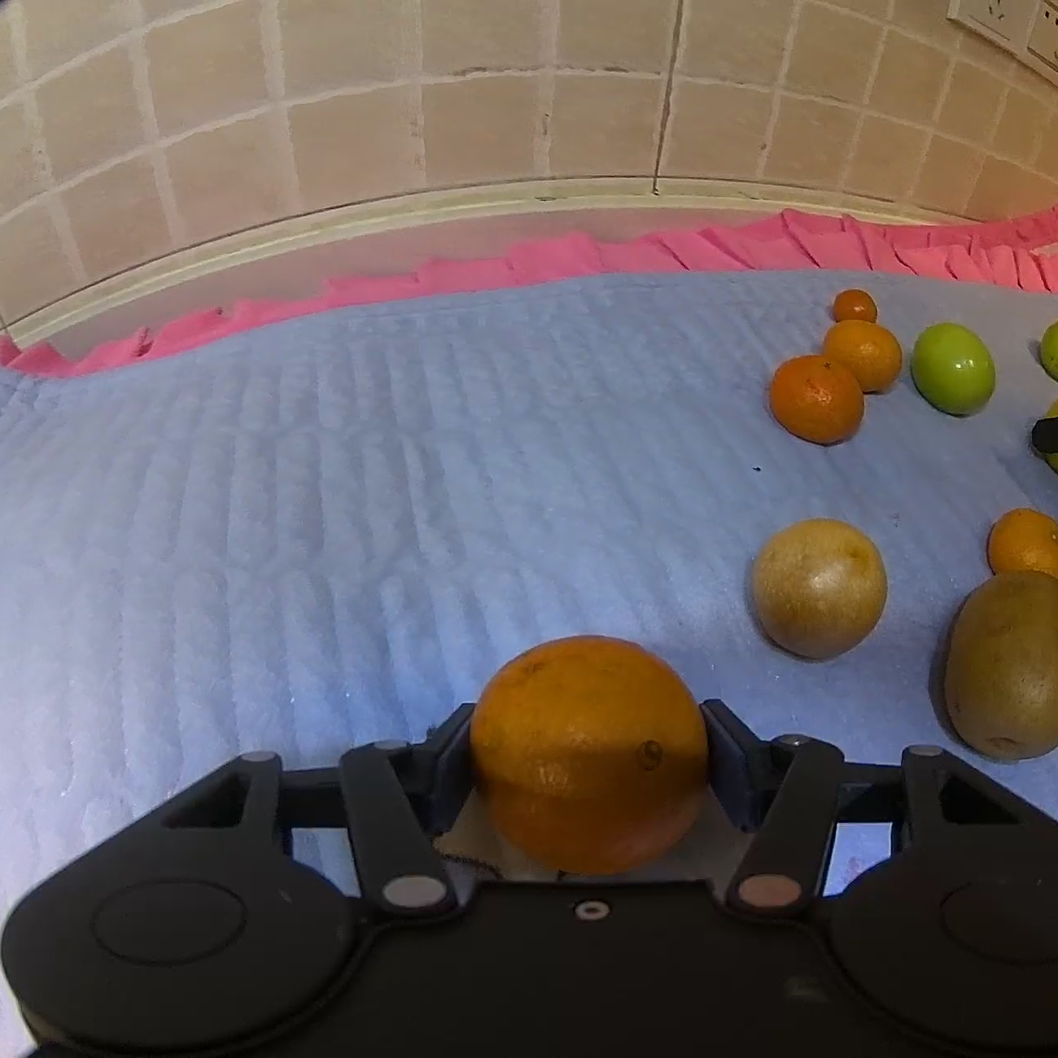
Operator: If the gripper drifted off the pale round pear-like fruit at (819, 588) and ended up over the fuzzy brown kiwi, which way did it drift, left or right?
Robot: Right.
Operator: Would a gripper moving from the fuzzy brown kiwi to the pale round pear-like fruit at (819, 588) need to go rightward in the frame?
Robot: No.
Operator: If each object's y is its pixel distance from the top edge of the image, which is farther from zero, the large dimpled orange at (589, 754) or the pale round pear-like fruit at (819, 588)?
Robot: The large dimpled orange.
